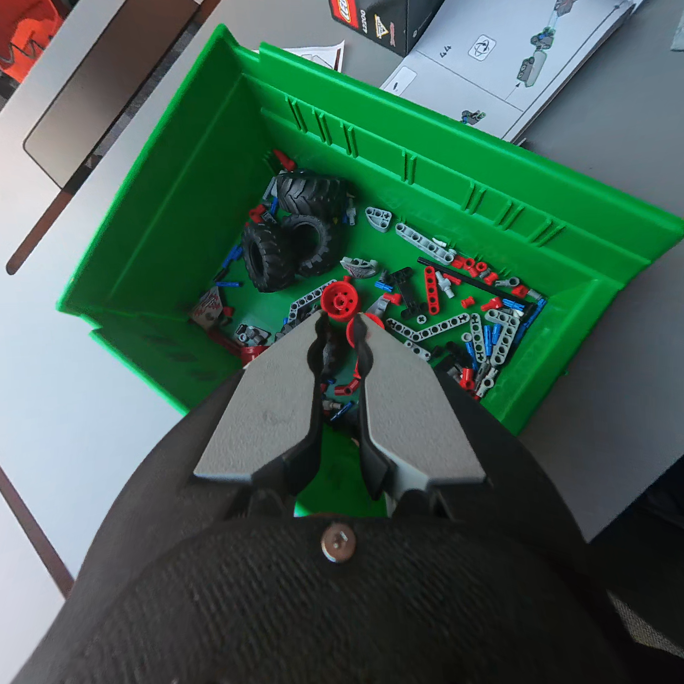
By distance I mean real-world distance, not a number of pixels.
Going straight from the spot at x=149, y=444 to the spot at x=66, y=189 covers thirty-one centimetres.
Between the spot at x=128, y=329 and the spot at x=66, y=189, the greater distance from the camera belongs to the spot at x=66, y=189.
The spot at x=271, y=67 lies at a distance from the spot at x=165, y=491 of about twenty-four centimetres.
Depth-wise, of the spot at x=165, y=491 and the spot at x=149, y=444, the nearer is the spot at x=165, y=491.
The 3D distance between the spot at x=128, y=329 and the spot at x=409, y=377 comes to twenty-one centimetres.
Measured from the camera, the spot at x=409, y=377 is nine centimetres away.
The additional distance from the camera to the spot at x=473, y=4, beyond the spot at x=271, y=67, is six centimetres.
